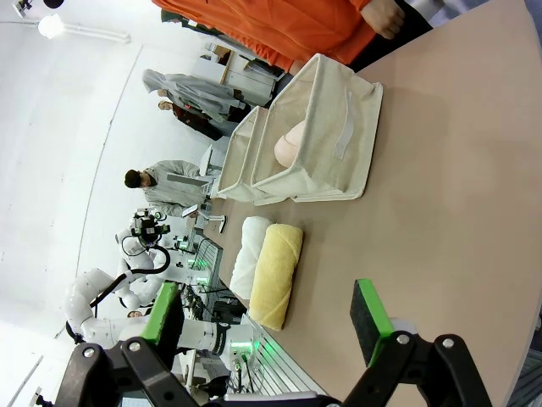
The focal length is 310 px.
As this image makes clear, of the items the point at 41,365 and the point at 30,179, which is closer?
the point at 41,365

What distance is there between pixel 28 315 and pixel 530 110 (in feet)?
18.486

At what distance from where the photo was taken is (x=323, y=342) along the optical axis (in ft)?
1.580

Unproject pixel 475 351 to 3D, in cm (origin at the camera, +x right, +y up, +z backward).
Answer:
(20.1, -14.1, -23.4)

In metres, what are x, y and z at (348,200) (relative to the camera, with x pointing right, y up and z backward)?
(0.133, 0.015, -0.524)

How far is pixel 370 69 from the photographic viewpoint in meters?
0.547

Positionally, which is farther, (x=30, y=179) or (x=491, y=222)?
(x=30, y=179)

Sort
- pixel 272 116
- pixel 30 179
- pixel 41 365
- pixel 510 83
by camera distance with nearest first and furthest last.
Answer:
pixel 510 83
pixel 272 116
pixel 41 365
pixel 30 179

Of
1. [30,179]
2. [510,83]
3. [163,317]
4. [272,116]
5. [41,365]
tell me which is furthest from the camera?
[30,179]

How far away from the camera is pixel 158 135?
4627 mm

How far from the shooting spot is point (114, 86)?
4.360 m

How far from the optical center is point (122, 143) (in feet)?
14.425

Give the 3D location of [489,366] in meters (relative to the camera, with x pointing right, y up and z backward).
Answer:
(0.207, -0.150, -0.213)

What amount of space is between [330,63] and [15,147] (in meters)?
5.383

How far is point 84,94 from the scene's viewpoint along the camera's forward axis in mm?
4155

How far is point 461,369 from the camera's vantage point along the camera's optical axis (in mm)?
78

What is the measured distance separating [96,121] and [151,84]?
8.169 feet

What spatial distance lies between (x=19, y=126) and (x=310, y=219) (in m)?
5.407

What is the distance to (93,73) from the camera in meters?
4.212

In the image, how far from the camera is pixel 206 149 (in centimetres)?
489.1

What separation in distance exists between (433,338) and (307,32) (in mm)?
723

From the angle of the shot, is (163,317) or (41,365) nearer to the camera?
(163,317)

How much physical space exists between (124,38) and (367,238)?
555.0cm
